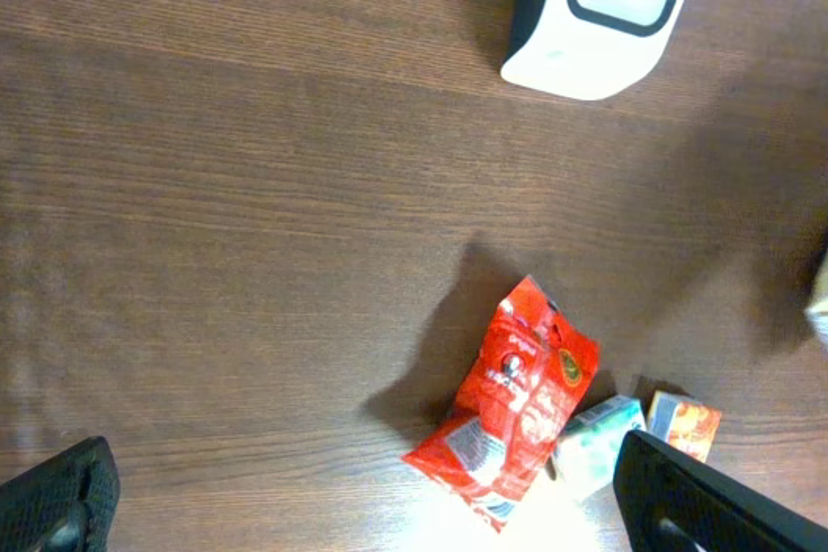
The packet at x=485, y=453, length end to end?
a) 36 mm
b) 18 mm
c) 144 mm
d) 72 mm
Answer: c)
How much is the width of the packet at x=485, y=453?
a) 76 mm
b) 35 mm
Answer: a)
please estimate depth for the packet at x=485, y=453
a) 173 mm
b) 88 mm
c) 665 mm
d) 339 mm
Answer: d)
